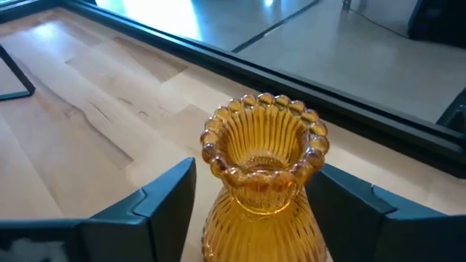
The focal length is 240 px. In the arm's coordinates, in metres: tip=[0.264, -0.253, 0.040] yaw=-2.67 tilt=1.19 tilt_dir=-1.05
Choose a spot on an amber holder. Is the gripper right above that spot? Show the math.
Amber holder: at (263, 183)
Going straight down, the gripper lands at: (255, 171)
Gap right in the picture ~ 0.002 m
Gap up in the picture ~ -0.031 m
Picture right, in the arm's axes = (cos(yaw), sin(yaw)) = (cos(-2.67), sin(-2.67)) = (-0.891, -0.454)
Picture up, in the arm's axes = (-sin(yaw), cos(yaw)) = (0.454, -0.891)
Move = gap right * picture right + gap up * picture up = 0.002 * (-0.891, -0.454) + (-0.031) * (0.454, -0.891) = (-0.016, 0.027) m
New position = tip + move = (0.264, -0.253) + (-0.016, 0.027) = (0.248, -0.226) m
Length of the move = sqrt((-0.016)**2 + 0.027**2) = 0.031 m
Lined up (within 0.02 m)? 0.031 >= 0.02, so no
